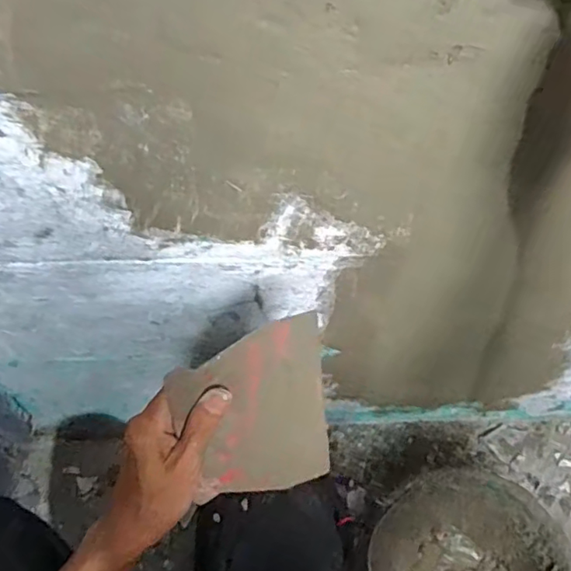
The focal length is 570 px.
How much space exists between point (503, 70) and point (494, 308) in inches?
14.21

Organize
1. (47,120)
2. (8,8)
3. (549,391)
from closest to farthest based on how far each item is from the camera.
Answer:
(8,8) → (47,120) → (549,391)

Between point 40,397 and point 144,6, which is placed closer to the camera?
point 144,6

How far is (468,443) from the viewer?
979 millimetres

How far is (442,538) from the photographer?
0.872 meters

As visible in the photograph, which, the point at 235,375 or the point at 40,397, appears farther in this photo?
the point at 40,397

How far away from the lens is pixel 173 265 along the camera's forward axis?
64.0 centimetres

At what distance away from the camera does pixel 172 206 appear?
1.862 ft

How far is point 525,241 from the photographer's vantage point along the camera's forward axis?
24.66 inches

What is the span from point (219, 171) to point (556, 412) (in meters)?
0.771

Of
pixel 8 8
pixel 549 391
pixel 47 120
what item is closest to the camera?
pixel 8 8

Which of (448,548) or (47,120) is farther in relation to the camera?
(448,548)

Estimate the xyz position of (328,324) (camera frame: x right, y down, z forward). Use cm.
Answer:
(5.6, 5.2, 74.5)

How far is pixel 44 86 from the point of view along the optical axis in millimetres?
460

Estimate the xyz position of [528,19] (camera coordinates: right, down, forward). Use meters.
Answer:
(0.179, -0.194, 0.431)

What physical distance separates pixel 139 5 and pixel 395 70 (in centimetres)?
19.6

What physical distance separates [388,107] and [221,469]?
1.118 ft

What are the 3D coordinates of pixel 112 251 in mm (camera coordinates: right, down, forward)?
(-185, -36, 619)

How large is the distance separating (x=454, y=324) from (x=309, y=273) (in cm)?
24.1

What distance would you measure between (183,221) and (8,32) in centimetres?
21.6

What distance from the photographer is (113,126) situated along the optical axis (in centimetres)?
49.4

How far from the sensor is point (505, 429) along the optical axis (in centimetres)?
99.5

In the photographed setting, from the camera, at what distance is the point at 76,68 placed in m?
0.449
